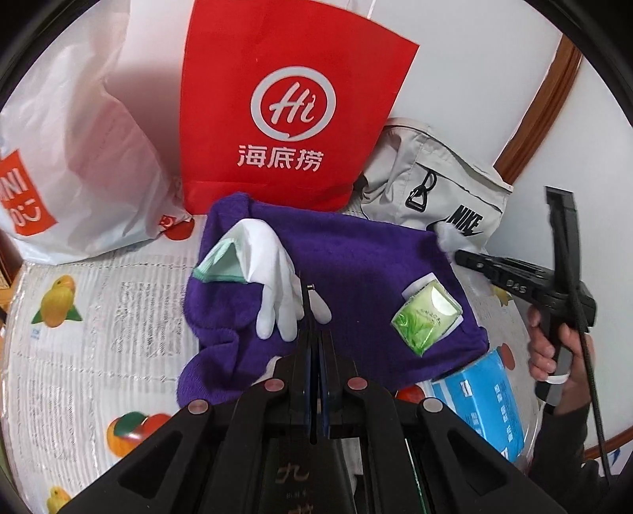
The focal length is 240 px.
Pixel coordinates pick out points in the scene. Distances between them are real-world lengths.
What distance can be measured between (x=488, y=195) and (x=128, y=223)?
54.2cm

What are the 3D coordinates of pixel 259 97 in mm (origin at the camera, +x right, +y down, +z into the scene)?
(-50, -167, 180)

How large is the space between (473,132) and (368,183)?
0.35 m

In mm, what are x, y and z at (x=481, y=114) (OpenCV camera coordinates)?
(372, -353, 348)

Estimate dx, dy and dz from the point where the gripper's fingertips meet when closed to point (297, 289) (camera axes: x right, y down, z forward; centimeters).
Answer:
(-1.4, -2.2, 9.1)

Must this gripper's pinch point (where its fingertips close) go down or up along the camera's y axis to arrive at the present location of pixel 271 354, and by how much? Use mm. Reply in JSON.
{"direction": "down", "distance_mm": 36}

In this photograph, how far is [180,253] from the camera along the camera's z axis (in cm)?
24.4

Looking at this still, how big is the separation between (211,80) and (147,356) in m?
0.26

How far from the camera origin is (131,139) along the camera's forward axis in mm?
154

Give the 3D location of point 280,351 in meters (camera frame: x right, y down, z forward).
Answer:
(-0.029, 0.069, 0.211)

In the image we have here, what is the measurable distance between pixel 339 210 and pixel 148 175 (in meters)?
0.28

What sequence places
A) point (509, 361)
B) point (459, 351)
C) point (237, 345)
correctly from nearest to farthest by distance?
point (237, 345)
point (459, 351)
point (509, 361)

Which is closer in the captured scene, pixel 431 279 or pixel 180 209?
pixel 180 209

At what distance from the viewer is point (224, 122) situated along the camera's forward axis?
194 millimetres

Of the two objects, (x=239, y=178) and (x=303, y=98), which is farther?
(x=239, y=178)

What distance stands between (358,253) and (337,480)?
264 millimetres

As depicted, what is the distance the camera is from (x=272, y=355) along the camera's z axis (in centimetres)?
20.7

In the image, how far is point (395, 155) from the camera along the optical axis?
0.30m

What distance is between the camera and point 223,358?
17.4 centimetres

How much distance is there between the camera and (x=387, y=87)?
194mm

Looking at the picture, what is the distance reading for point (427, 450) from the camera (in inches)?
1.87

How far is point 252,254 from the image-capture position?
7.93 inches

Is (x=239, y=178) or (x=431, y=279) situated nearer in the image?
(x=239, y=178)

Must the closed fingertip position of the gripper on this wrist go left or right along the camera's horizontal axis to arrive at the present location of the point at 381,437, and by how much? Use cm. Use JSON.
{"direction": "right", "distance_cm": 1.7}

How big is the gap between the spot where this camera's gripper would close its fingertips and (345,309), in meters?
0.14

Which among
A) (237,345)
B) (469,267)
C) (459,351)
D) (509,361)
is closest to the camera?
(237,345)

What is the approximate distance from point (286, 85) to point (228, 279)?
0.19m
